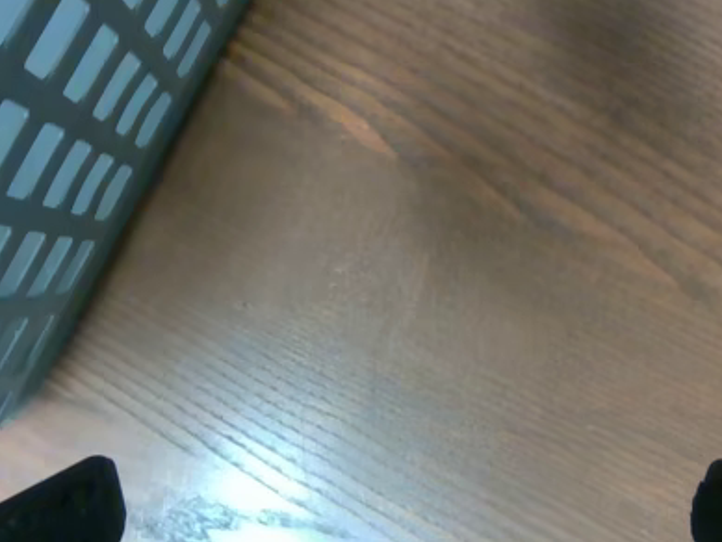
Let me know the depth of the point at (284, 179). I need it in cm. Estimated at 32.0 centimetres.
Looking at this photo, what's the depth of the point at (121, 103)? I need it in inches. Estimated at 9.3 inches.
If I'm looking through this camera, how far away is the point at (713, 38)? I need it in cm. It's about 31.0 centimetres away.
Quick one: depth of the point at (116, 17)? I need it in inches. I'd estimate 7.9 inches.
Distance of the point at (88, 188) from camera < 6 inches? No.
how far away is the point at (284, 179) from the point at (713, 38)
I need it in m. They're about 0.241 metres apart.
